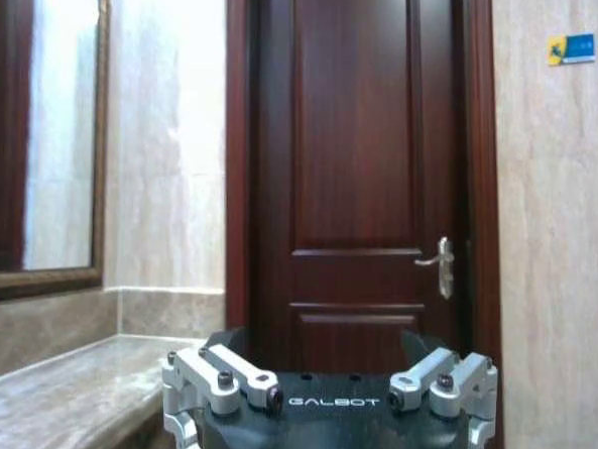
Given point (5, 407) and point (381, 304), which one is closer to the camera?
point (5, 407)

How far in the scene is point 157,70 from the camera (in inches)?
44.59

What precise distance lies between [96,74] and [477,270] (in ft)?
4.017

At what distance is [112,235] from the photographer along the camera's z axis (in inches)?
42.37

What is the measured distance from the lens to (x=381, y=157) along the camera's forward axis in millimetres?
1090

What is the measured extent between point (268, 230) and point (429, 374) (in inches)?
39.62

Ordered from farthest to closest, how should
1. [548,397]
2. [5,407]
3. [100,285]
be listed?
[100,285] → [548,397] → [5,407]

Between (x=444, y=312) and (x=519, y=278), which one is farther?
(x=444, y=312)

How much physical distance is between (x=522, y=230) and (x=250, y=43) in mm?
945

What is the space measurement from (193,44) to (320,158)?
51.9 cm

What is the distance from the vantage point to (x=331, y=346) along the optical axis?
1.078 meters

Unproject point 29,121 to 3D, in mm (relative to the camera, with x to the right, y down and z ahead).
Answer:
(-942, -270, 1167)

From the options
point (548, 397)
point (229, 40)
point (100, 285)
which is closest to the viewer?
point (548, 397)

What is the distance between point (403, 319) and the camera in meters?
1.043

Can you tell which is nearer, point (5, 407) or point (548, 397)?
point (5, 407)

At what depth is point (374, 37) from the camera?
1121 millimetres

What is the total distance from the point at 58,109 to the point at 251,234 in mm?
759

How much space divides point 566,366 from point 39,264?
65.01 inches

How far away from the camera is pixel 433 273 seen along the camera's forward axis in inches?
40.88

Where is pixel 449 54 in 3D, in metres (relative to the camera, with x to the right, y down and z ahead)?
(0.503, -0.424, 1.072)

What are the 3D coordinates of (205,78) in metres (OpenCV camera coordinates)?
(-0.311, -0.368, 1.103)

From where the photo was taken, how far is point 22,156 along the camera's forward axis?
1155 millimetres

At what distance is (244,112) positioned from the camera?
3.448 ft
